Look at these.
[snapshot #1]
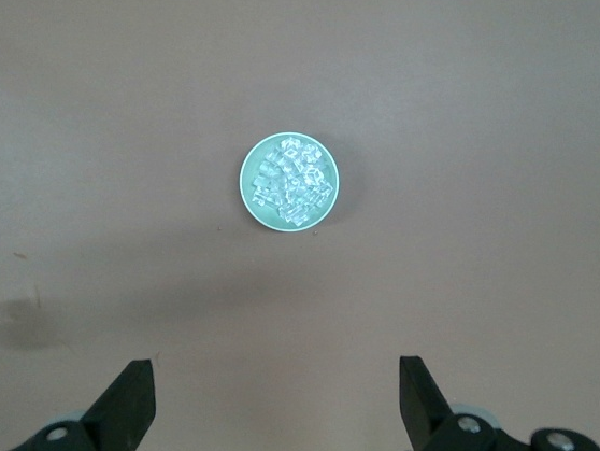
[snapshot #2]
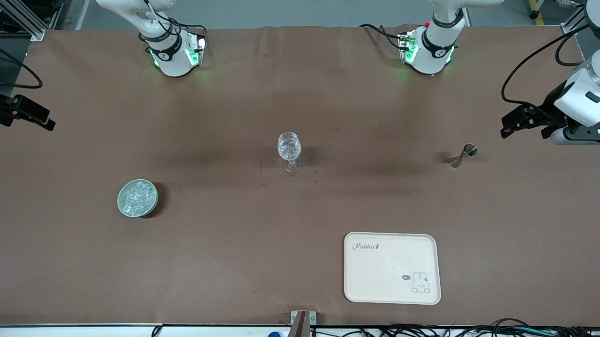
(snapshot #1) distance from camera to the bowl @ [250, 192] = 58.2 cm.
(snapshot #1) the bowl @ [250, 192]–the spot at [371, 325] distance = 27.7 cm.
